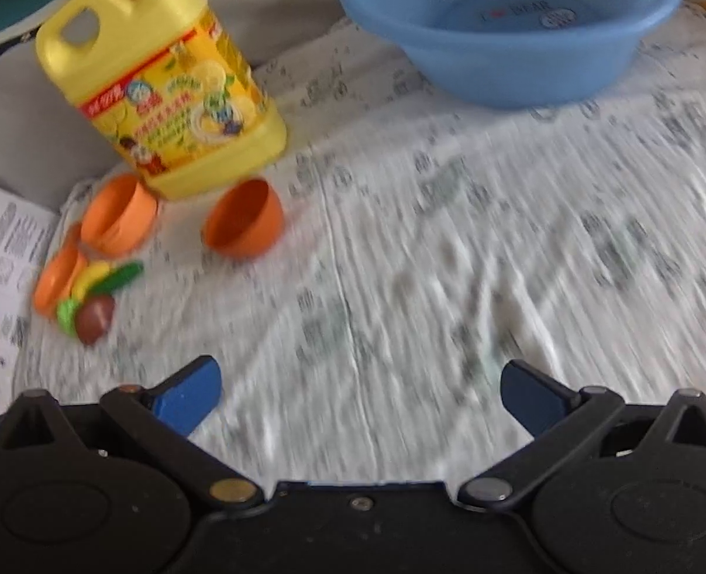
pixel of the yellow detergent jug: (162, 96)
